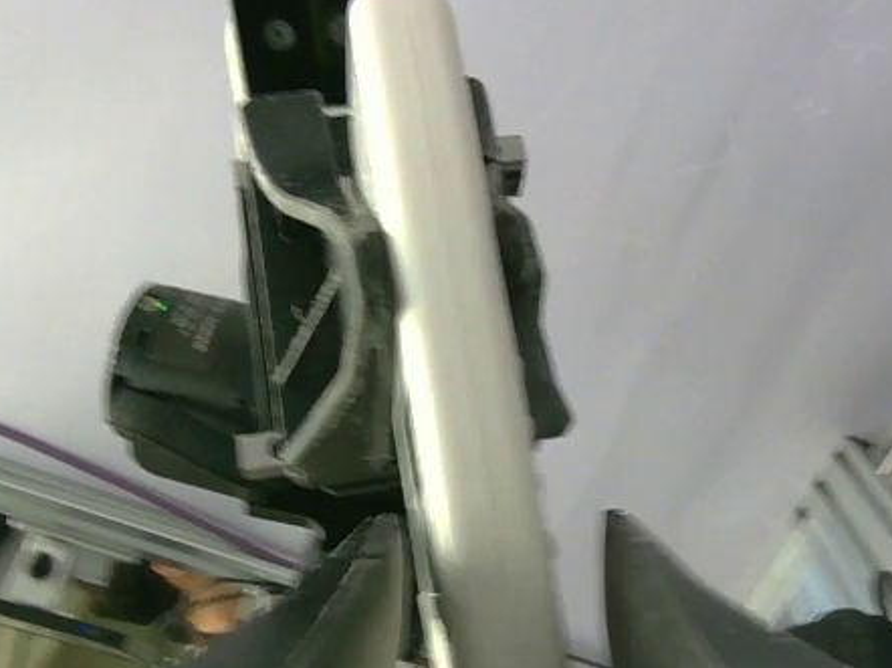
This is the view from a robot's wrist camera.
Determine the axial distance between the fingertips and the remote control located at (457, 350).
0.008 m.
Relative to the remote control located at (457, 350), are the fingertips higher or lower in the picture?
Lower.
